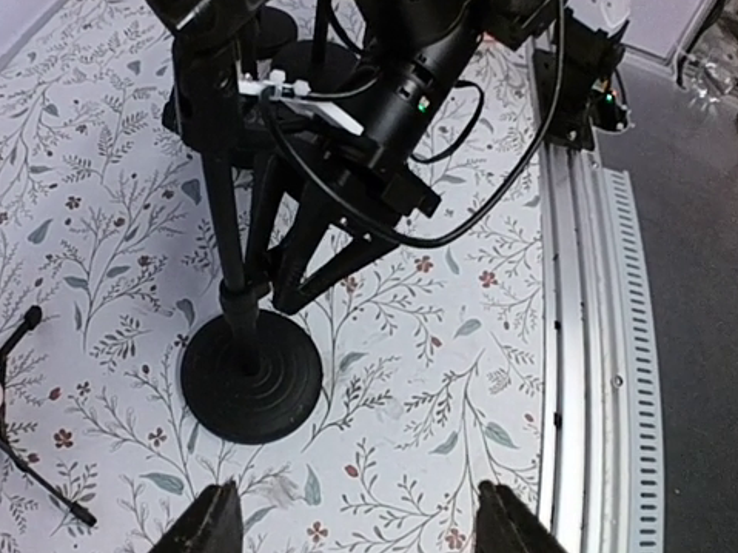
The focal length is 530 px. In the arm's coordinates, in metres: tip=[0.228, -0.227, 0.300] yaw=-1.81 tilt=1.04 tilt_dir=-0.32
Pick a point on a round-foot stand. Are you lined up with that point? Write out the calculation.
Round-foot stand: at (248, 408)
Spot straight below the gripper: (303, 543)
Error right in the picture ≈ -0.044 m
Error up in the picture ≈ 0.098 m
Picture right, in the arm's axes = (cos(yaw), sin(yaw)) = (cos(-1.81), sin(-1.81)) = (-0.237, -0.972)
Picture up, in the arm's axes = (-sin(yaw), cos(yaw)) = (0.972, -0.237)
Move = error right · picture right + error up · picture up = -0.044 · (-0.237, -0.972) + 0.098 · (0.972, -0.237) = (0.106, 0.020) m
Goal = tip + move = (0.228, -0.227) + (0.106, 0.020) = (0.334, -0.207) m
Length of the move = √(0.106² + 0.020²) = 0.108 m
Lined up (within 0.02 m)? 0.108 ≥ 0.02, so no
